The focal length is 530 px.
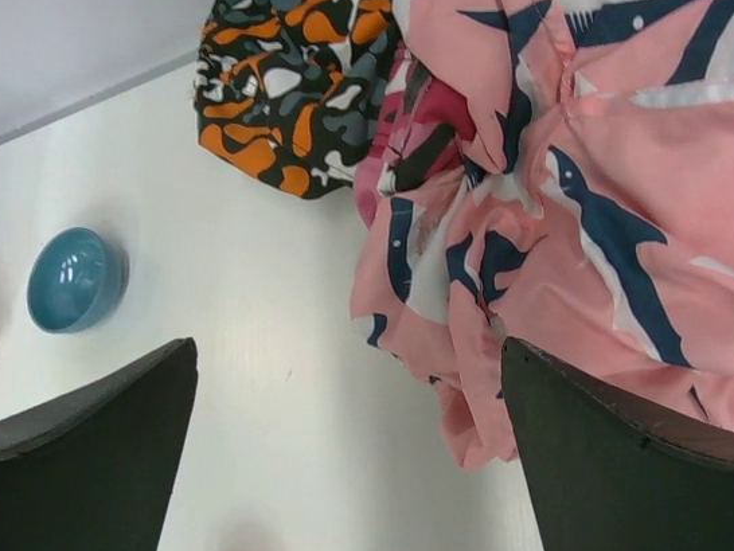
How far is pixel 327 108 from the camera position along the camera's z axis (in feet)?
1.168

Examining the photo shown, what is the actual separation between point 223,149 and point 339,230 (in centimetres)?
12.9

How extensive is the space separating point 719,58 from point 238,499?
444 millimetres

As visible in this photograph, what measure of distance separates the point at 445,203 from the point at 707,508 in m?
0.224

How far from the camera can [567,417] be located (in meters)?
0.103

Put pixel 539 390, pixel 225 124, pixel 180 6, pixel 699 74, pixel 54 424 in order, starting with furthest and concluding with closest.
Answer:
pixel 180 6 → pixel 225 124 → pixel 699 74 → pixel 539 390 → pixel 54 424

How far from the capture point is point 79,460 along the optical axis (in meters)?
0.084

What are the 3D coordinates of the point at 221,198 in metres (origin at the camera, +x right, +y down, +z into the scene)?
(-0.153, -0.081, 0.548)

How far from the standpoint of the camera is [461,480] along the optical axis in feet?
1.269

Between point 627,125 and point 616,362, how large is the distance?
0.310ft

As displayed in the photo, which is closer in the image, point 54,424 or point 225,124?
point 54,424

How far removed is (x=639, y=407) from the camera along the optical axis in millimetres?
93

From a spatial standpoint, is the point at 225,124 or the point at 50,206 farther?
the point at 50,206

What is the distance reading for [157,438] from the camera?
11.7cm

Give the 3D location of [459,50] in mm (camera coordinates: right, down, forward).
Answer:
(42, -104, 245)

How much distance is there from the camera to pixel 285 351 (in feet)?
1.545

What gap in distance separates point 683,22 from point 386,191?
145mm

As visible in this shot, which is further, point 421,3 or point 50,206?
point 50,206

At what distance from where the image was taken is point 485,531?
372 millimetres

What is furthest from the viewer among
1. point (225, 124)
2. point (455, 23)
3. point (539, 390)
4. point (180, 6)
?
point (180, 6)

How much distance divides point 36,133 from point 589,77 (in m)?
0.738

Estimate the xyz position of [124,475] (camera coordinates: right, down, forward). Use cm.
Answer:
(-4.8, 3.9, 10.0)

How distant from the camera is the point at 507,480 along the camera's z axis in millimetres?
376
